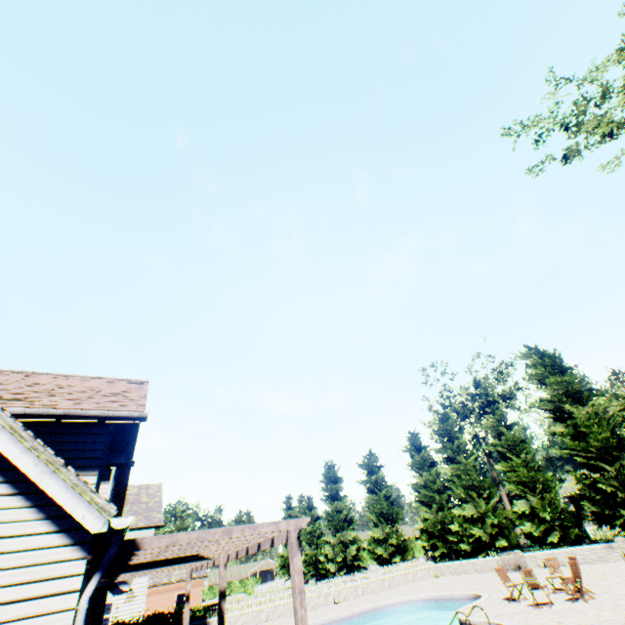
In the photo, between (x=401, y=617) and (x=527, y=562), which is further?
(x=527, y=562)

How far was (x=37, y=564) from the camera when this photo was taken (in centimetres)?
396

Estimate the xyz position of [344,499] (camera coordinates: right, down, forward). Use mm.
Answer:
(4304, 25359, 42375)

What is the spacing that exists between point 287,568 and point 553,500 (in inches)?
1658

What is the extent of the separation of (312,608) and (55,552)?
24345 millimetres

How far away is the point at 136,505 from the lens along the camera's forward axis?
28.7 m

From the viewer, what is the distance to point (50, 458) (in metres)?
4.25

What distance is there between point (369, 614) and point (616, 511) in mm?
15947

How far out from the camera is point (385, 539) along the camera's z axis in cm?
3253

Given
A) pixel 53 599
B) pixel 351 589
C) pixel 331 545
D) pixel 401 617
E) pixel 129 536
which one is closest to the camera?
pixel 53 599

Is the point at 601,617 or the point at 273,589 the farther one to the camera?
the point at 273,589

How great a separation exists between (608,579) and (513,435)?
12337 mm

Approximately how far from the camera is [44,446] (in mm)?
4301

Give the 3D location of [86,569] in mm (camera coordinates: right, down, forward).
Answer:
(-2981, 3393, 4121)

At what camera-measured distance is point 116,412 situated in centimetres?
620

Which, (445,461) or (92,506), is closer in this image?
(92,506)

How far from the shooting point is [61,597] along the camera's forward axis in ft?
12.7

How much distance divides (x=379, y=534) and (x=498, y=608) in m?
23.4

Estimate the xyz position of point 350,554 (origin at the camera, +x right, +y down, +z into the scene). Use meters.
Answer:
(4.53, 29.15, 37.69)

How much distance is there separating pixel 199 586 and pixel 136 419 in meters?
49.0

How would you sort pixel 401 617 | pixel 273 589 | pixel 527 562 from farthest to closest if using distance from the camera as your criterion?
1. pixel 273 589
2. pixel 527 562
3. pixel 401 617

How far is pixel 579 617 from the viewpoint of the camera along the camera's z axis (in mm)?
9414

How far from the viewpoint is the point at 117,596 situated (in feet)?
76.4
